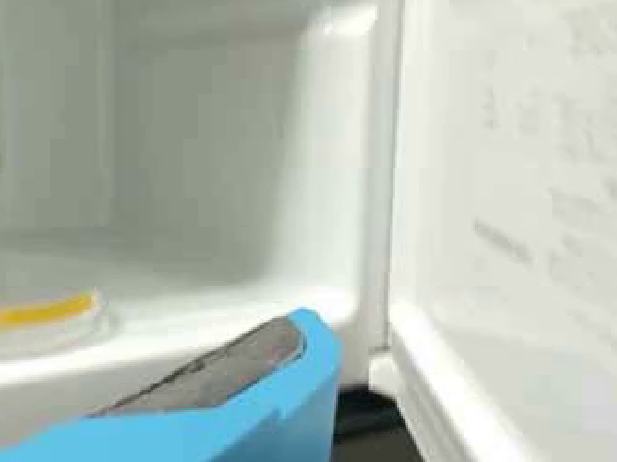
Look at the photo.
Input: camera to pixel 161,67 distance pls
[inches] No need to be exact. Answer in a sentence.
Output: From the lens, pixel 161,67 is about 20 in away.
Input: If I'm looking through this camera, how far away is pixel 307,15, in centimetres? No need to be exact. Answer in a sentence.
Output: The range from the camera to pixel 307,15 is 38 cm.
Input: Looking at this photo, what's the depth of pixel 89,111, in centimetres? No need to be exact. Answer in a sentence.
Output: Seen from the camera, pixel 89,111 lies at a depth of 55 cm.
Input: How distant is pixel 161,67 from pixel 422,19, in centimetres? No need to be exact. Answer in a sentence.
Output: The vector from pixel 422,19 to pixel 161,67 has a length of 21 cm.
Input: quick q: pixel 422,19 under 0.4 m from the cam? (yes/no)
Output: yes
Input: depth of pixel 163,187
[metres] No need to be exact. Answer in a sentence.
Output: The camera sees pixel 163,187 at a depth of 0.51 m.
